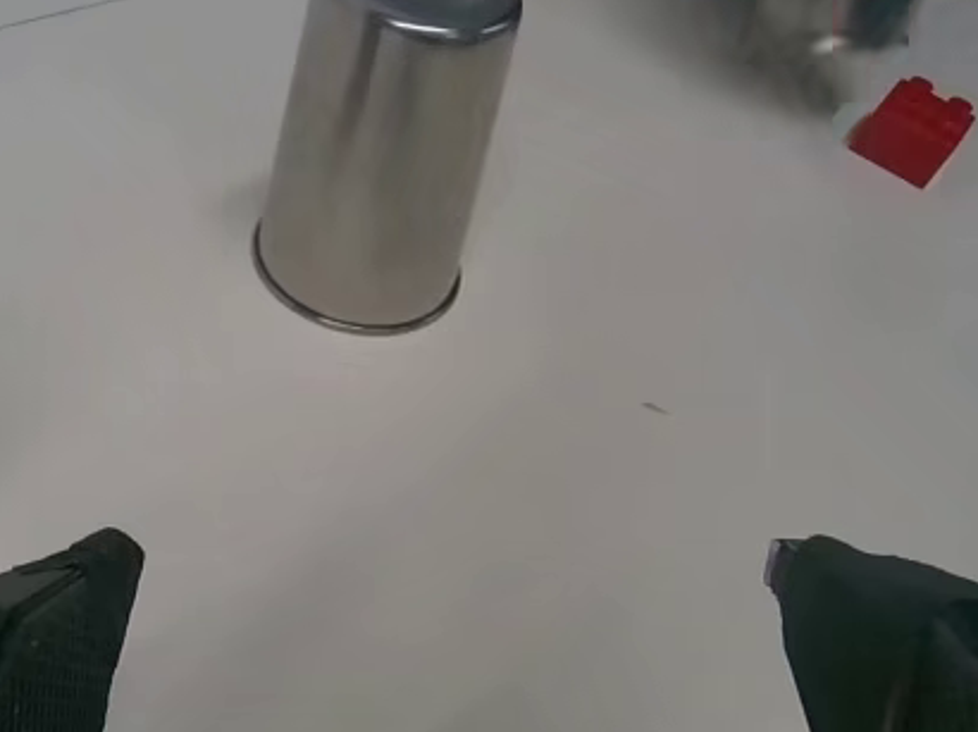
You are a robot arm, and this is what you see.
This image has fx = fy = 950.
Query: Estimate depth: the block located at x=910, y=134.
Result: 35 centimetres.
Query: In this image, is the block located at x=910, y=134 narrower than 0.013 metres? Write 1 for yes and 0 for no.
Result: 0
